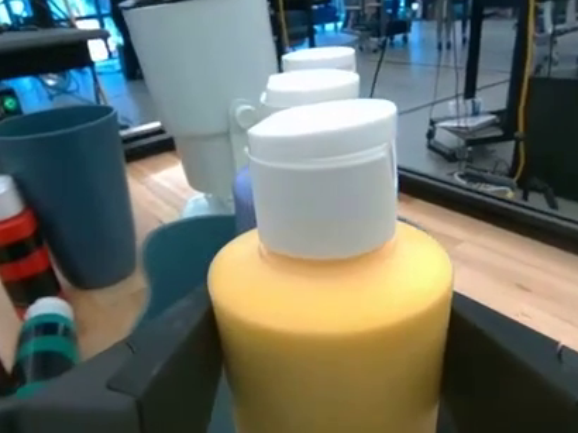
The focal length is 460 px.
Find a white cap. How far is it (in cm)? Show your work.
Pixel: (323, 168)
Edges: (253, 179), (394, 179)
Apparent span = 394 − 253 = 141 px
Actual span ≈ 2.5 cm
Depth = focal length × actual span / apparent span = 460 × 2.5 / 141 = 8.2 cm
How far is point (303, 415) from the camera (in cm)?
8.3
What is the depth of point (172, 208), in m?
0.47
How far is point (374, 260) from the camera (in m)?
0.08
